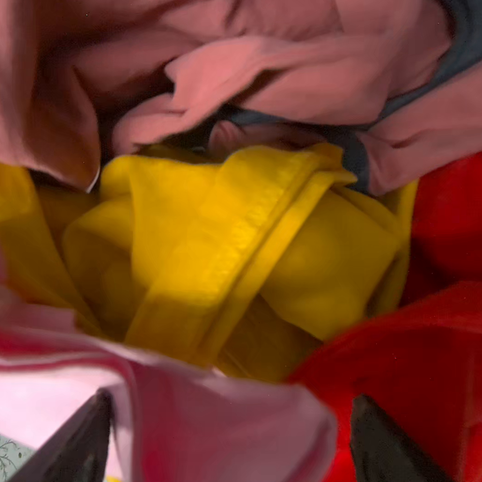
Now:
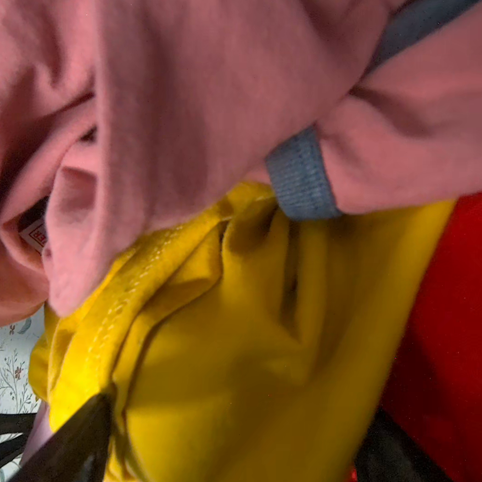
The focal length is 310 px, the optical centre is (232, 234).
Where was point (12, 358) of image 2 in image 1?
hidden
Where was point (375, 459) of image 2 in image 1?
on the gripper
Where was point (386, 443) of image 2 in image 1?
on the gripper
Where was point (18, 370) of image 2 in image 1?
hidden
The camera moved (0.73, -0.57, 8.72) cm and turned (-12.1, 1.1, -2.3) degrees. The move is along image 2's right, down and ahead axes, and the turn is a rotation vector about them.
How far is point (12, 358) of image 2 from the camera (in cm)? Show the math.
In image 1: hidden, so can't triangulate
Estimated depth ≈ 35.6 cm
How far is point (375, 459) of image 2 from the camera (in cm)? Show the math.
In image 1: it moves with the camera, so can't triangulate
Estimated depth ≈ 8.1 cm
